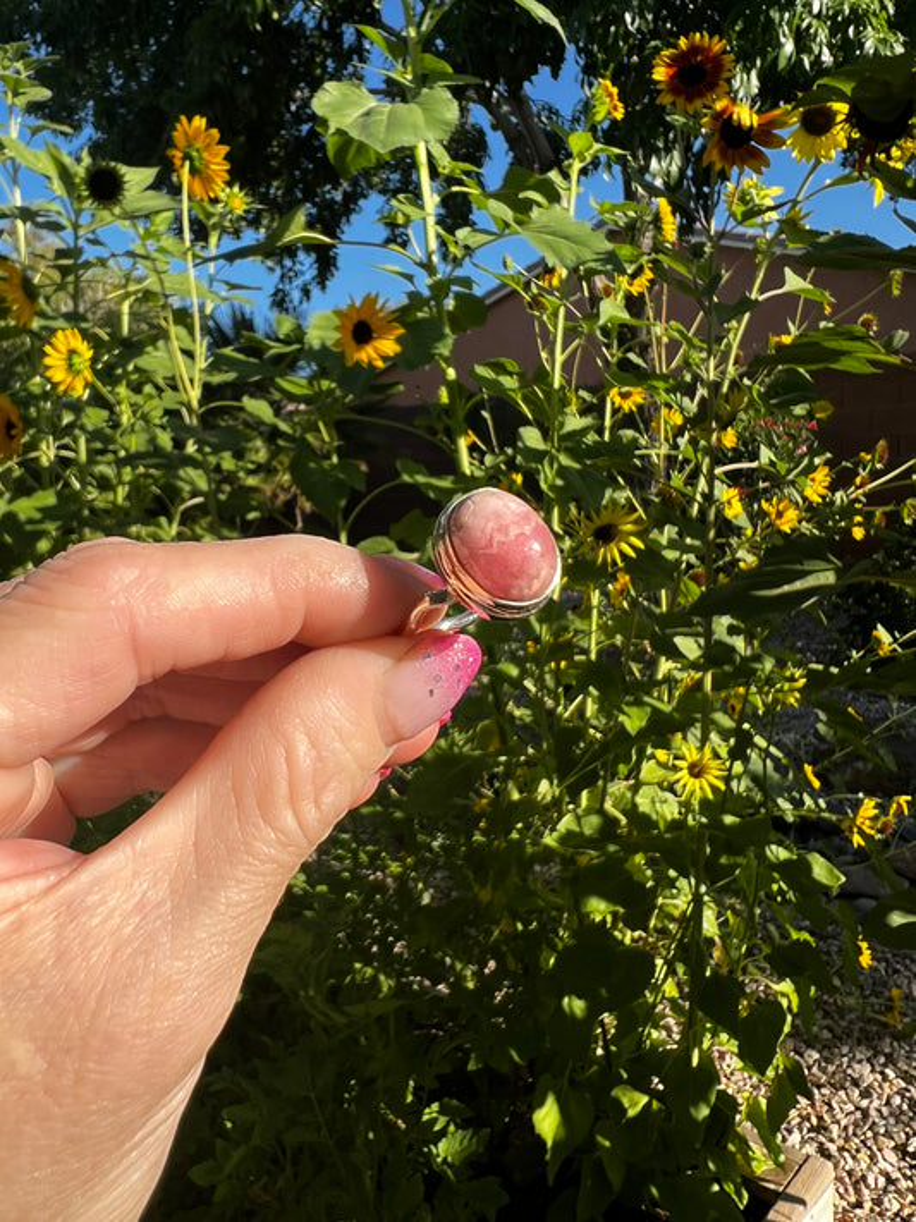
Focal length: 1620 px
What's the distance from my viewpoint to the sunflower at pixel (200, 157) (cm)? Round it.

165cm

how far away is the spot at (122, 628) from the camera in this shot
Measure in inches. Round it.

32in

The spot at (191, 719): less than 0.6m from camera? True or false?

False

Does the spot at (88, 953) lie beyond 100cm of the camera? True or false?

False

